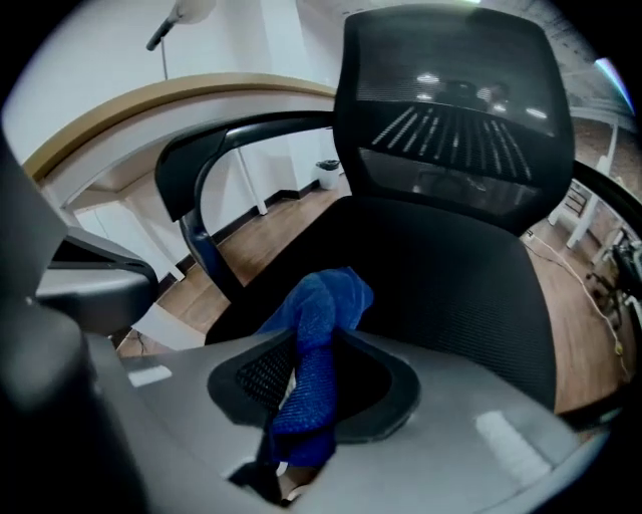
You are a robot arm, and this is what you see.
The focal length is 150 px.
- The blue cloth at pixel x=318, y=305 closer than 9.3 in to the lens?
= Yep
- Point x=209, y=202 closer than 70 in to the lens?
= Yep
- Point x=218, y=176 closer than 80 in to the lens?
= Yep
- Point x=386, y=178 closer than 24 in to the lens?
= Yep
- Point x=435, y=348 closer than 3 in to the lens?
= Nope
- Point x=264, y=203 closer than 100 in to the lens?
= Yep
